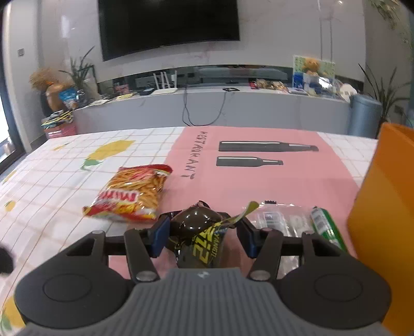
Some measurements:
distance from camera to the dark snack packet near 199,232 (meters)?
0.12 m
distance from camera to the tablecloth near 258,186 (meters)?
0.23 m
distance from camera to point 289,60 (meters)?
1.23 m
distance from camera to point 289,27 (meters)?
1.07 m
